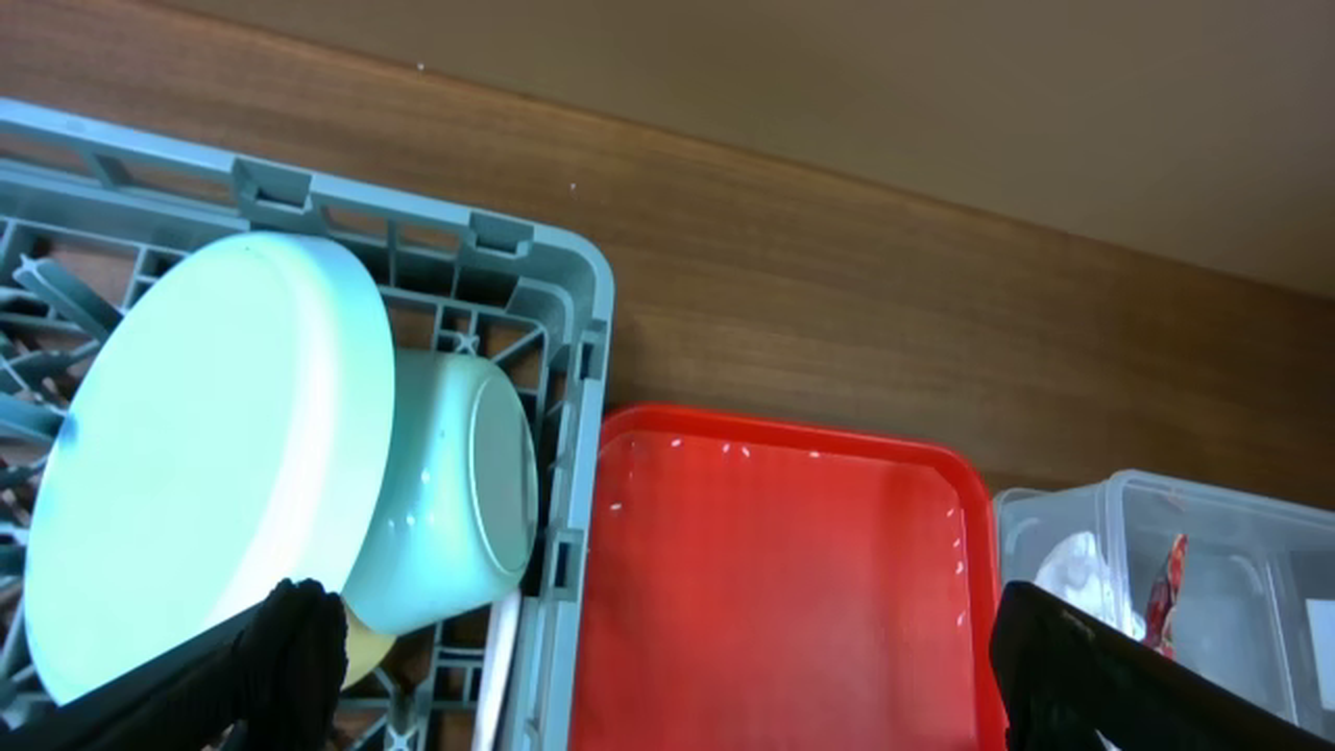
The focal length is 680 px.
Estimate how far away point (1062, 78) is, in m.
0.411
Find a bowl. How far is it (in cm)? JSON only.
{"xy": [451, 491], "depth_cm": 23.6}
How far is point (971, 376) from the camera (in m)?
0.515
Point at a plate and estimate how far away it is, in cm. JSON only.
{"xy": [209, 459], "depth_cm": 21.5}
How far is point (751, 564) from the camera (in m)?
0.411
